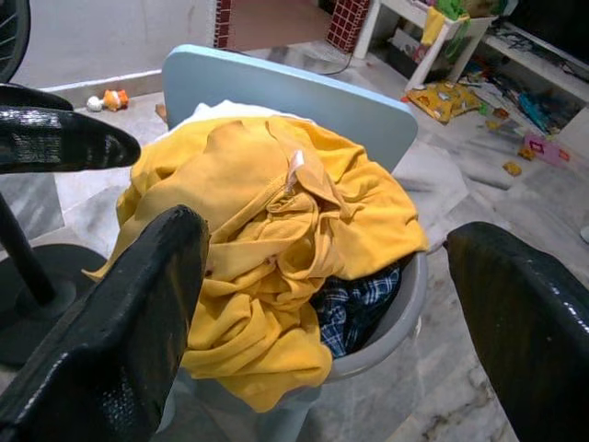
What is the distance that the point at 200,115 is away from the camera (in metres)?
0.440

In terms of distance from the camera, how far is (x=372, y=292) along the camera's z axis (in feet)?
1.328

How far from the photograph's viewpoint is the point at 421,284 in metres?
0.405

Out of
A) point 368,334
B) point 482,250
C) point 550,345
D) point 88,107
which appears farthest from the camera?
point 88,107

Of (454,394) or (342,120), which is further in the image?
(454,394)

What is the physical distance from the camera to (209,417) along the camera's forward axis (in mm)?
816

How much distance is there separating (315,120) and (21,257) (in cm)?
64.6

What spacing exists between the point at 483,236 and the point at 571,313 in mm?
30

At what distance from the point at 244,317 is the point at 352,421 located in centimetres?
75.0

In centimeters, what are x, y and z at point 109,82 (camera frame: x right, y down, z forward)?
(-64.8, -48.4, 131.8)

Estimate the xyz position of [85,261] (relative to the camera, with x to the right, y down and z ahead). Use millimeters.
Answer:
(-523, 106, 939)

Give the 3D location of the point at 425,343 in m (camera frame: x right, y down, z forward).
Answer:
(0.374, 0.350, 1.061)

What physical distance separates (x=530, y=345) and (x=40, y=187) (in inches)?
49.55

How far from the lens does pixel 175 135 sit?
35.0 centimetres

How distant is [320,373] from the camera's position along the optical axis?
0.289 meters

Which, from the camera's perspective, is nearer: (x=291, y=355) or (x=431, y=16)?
(x=291, y=355)

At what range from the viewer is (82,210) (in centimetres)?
104.8

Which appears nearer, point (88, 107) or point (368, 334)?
point (368, 334)

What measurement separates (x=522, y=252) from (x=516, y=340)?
1.8cm

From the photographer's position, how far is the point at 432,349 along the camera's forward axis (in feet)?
3.453

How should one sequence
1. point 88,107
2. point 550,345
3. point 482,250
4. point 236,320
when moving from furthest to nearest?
point 88,107 > point 236,320 > point 482,250 > point 550,345

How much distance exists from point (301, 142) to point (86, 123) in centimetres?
29.6

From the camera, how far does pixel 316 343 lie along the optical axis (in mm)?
316
